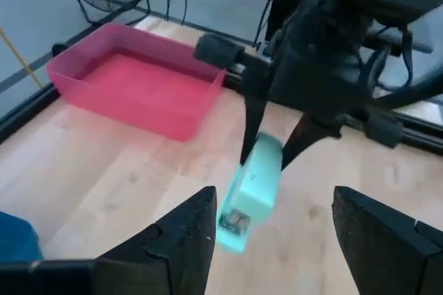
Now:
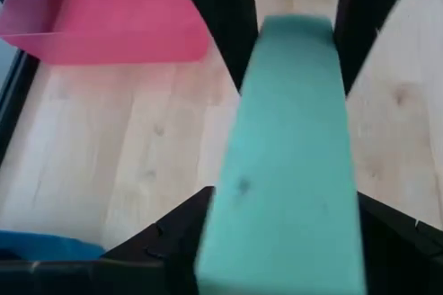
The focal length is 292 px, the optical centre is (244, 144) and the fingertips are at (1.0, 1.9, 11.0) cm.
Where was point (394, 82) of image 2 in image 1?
[309, 202]
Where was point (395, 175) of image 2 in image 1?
[296, 266]
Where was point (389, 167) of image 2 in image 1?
[293, 260]
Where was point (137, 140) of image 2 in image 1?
[111, 179]
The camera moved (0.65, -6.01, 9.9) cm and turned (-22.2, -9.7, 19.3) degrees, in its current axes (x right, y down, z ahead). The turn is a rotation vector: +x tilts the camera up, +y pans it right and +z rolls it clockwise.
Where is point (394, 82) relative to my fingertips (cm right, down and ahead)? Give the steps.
Same point in image 1: (309, 202)
Lens distortion: small
Corrected for the turn = (309, 202) rotated by (22.2, 9.7, -19.3) degrees = (362, 54)
Disparity in x = 362 - 394 = -32 px
Pixels from centre = 362 - 244 = 118 px
Depth = (focal length * move right - pixels from centre * move ahead) / disparity = (292 * 0.65 - 118 * 9.9) / (-32) = (189.8 - 1168.2) / (-32) = -978.4 / (-32) = 30.6 cm
Right of the camera = (x - centre x) * depth / focal length = (394 - 244) * 30.6 / 292 = 15.7 cm
Down from the camera = (y - centre y) * depth / focal length = (82 - 144) * 30.6 / 292 = -6.5 cm
Offset = (right, down, depth) - fingertips = (15.7, -6.5, 30.6) - (1.0, 1.9, 11.0) = (14.7, -8.4, 19.6) cm
Between the fingers? no
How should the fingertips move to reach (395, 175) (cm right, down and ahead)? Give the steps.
Same point in image 1: (296, 266)
Lens distortion: small
Corrected for the turn = (296, 266) rotated by (22.2, 9.7, -19.3) degrees = (362, 120)
Disparity in y = 120 - 175 = -55 px
Pixels from centre = 120 - 144 = -24 px
Depth = (focal length * move down - pixels from centre * move ahead) / disparity = (292 * (-6.01) - (-24) * 9.9) / (-55) = (-1754.92 - (-237.6)) / (-55) = -1517.32 / (-55) = 27.6 cm
Right of the camera = (x - centre x) * depth / focal length = (395 - 244) * 27.6 / 292 = 14.3 cm
Down from the camera = (y - centre y) * depth / focal length = (175 - 144) * 27.6 / 292 = 2.9 cm
Offset = (right, down, depth) - fingertips = (14.3, 2.9, 27.6) - (1.0, 1.9, 11.0) = (13.3, 1.0, 16.6) cm
Between the fingers? no
